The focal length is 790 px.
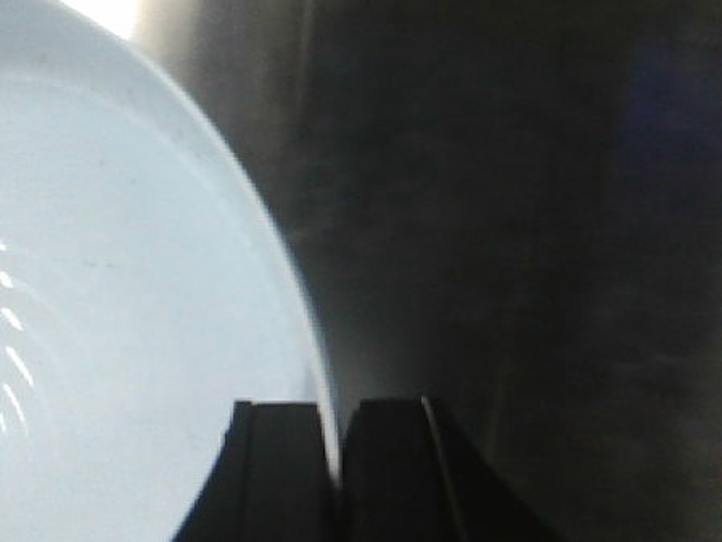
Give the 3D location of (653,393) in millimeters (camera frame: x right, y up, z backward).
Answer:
(91, -38, -257)

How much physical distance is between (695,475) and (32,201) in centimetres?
20.2

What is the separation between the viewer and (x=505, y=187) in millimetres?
285

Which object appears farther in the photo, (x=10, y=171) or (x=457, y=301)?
(x=457, y=301)

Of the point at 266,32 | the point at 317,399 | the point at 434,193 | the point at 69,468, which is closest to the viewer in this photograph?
the point at 317,399

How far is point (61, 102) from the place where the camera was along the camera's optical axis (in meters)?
0.15

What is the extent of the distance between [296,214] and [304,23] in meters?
0.08

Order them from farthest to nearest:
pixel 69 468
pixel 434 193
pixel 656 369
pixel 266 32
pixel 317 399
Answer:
pixel 266 32 > pixel 434 193 > pixel 656 369 > pixel 69 468 > pixel 317 399

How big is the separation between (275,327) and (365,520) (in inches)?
2.30

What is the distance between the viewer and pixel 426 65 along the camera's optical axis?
0.30 meters

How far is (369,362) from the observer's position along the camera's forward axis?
26.6cm

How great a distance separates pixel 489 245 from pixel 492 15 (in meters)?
0.09

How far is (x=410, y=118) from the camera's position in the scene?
0.30m

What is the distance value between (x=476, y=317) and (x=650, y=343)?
0.180 ft

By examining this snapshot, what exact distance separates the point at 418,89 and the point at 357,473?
22.2 centimetres

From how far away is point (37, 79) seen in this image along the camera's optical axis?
154 millimetres

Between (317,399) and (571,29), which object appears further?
(571,29)

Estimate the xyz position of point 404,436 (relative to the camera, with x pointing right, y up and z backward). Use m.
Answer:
(0.006, -0.022, -0.107)

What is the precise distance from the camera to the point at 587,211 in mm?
279

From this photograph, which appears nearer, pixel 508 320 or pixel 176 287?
pixel 176 287

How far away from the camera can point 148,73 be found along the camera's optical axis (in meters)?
0.14

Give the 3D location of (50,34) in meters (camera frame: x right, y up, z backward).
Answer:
(-0.058, 0.044, -0.147)

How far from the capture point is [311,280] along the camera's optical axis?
280 mm
